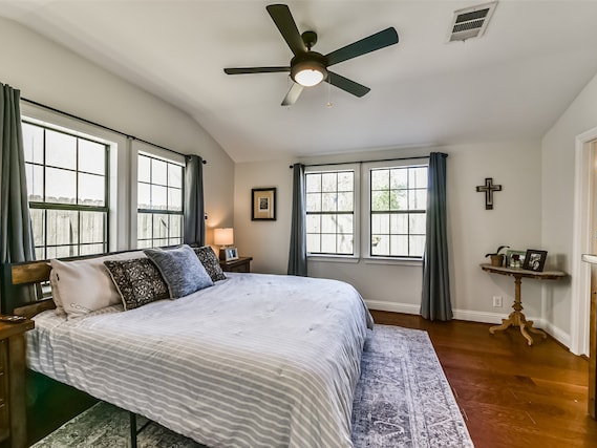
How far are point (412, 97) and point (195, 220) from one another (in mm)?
3024

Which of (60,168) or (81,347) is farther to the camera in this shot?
(60,168)

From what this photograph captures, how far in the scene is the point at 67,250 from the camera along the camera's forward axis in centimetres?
238

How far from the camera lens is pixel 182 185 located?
367cm

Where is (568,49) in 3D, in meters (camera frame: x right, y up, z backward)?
(2.34, 1.52, -2.50)

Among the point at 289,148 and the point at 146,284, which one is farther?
the point at 289,148

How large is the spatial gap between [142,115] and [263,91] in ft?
4.53

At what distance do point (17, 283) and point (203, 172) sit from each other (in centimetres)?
242

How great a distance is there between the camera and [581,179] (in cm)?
284

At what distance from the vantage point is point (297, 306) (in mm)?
2111

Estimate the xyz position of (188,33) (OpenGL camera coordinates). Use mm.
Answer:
(-888, 1531, -2176)

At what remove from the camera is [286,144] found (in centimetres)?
424

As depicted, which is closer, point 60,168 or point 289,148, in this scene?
point 60,168

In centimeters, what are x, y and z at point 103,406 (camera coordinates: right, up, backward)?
(-143, -134, -196)

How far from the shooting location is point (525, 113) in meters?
3.25

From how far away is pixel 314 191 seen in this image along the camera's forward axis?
4613 mm

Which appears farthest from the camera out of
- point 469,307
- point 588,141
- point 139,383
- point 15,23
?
point 469,307

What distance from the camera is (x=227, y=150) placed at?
4567mm

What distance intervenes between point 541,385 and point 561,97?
2817 mm

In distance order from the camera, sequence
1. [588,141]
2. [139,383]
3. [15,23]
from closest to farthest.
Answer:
[139,383] < [15,23] < [588,141]

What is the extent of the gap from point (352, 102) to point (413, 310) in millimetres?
2950

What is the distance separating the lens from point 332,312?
6.57ft

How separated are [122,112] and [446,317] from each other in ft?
15.0
